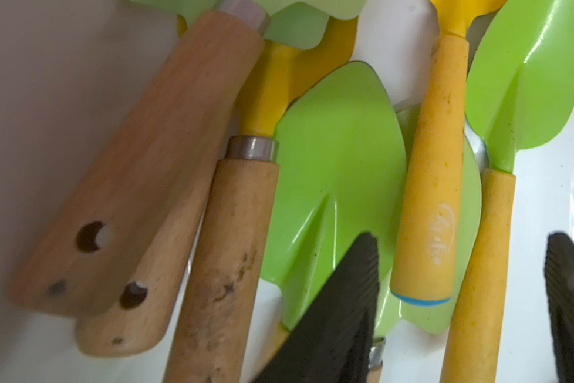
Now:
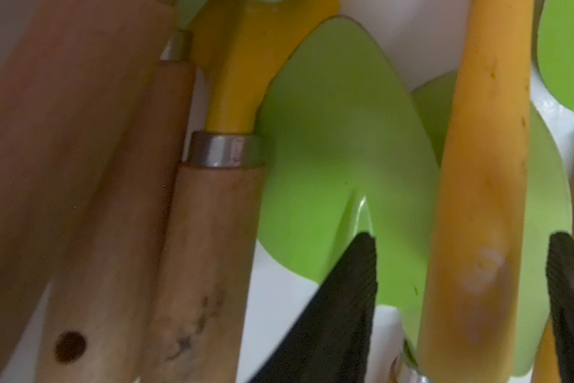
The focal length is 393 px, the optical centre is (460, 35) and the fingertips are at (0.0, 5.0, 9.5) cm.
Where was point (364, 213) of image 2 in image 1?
[334, 210]
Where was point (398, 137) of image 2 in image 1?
[378, 145]
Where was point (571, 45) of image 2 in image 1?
[482, 94]
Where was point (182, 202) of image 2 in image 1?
[230, 184]
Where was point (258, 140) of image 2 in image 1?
[276, 145]
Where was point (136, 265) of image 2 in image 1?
[188, 231]
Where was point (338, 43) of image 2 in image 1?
[357, 77]
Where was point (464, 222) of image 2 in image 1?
[430, 187]
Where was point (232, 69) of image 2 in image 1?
[264, 93]
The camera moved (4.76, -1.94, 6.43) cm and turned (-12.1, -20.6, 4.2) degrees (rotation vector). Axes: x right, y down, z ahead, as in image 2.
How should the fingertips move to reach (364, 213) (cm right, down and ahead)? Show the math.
Match in image 1: (334, 210)
Lens distortion: small
Without the rotation = (334, 210) rotated by (12.1, 20.6, -4.2) degrees = (492, 115)
Disparity in x = 492 - 364 = 128 px
Pixels from centre = 492 - 460 = 32 px
Depth = (focal length * move right - pixels from centre * move ahead) / disparity = (393 * 4.76 - 32 * 6.43) / 128 = (1870.68 - 205.76) / 128 = 1664.92 / 128 = 13.0 cm
Right of the camera ≈ -3.2 cm
Down from the camera ≈ 5.5 cm
From the fingertips = (right, down, depth) - fingertips = (-3.2, 5.5, 13.0) - (0.0, 5.0, 9.5) = (-3.2, 0.5, 3.5) cm
Would closing now pinch that exact spot? no
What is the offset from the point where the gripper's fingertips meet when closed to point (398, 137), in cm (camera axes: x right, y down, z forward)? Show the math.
Match in image 1: (378, 145)
Lens distortion: small
Without the rotation = (378, 145) rotated by (12.1, 20.6, -4.2) degrees = (527, 58)
Disparity in x = 527 - 398 = 129 px
Pixels from centre = 527 - 460 = 67 px
Depth = (focal length * move right - pixels from centre * move ahead) / disparity = (393 * 4.76 - 67 * 6.43) / 129 = (1870.68 - 430.81) / 129 = 1439.87 / 129 = 11.2 cm
Right of the camera ≈ -1.8 cm
Down from the camera ≈ 2.7 cm
From the fingertips = (right, down, depth) - fingertips = (-1.8, 2.7, 11.2) - (0.0, 5.0, 9.5) = (-1.8, -2.3, 1.7) cm
Would closing now pinch that exact spot? no
